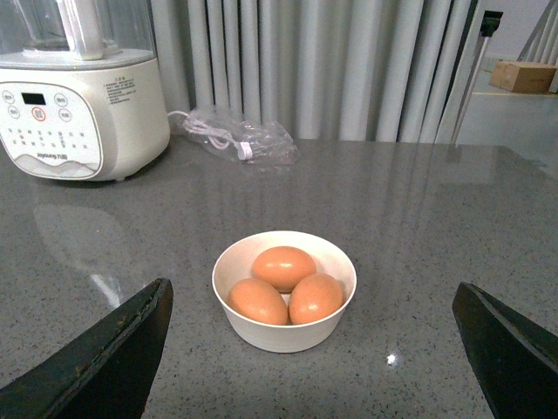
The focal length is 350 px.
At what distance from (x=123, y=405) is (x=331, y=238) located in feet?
1.165

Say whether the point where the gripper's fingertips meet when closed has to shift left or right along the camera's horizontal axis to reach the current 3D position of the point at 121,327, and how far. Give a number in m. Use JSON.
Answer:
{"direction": "left", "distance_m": 0.042}

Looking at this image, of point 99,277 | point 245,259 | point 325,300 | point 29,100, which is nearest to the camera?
point 325,300

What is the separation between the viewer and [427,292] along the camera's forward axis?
337 mm

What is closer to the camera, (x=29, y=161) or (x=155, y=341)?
(x=155, y=341)

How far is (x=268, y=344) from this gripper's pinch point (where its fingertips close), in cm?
18.4

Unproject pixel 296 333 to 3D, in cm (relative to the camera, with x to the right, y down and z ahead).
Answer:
(1.2, 8.6, 25.1)

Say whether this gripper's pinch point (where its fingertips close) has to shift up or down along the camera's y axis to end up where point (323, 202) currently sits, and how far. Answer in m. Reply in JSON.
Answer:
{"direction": "up", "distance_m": 0.038}

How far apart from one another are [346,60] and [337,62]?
0.018 m

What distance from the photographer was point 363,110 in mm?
708

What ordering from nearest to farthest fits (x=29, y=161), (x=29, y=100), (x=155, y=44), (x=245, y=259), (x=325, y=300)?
(x=325, y=300) → (x=245, y=259) → (x=29, y=100) → (x=29, y=161) → (x=155, y=44)

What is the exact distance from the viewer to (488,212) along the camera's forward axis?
18.71 inches

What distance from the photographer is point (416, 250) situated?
15.71 inches

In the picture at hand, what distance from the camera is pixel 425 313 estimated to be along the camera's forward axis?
1.028 ft

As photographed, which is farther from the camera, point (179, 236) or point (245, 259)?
point (179, 236)

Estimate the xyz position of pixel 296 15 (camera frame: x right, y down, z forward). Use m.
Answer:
(0.030, -0.367, 0.636)

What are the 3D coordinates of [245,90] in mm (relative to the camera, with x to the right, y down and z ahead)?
(-68, -248, 694)

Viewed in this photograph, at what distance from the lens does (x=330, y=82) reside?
27.81 inches

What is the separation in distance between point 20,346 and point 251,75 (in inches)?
22.25

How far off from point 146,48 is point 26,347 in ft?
1.820

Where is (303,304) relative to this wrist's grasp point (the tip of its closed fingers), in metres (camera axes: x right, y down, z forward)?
(0.011, 0.046, 0.163)

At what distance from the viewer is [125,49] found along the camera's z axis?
0.577 m

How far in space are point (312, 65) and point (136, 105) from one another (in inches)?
13.56

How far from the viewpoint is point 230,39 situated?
2.087ft

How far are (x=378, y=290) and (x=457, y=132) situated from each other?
21.43 inches

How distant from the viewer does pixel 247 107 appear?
0.713m
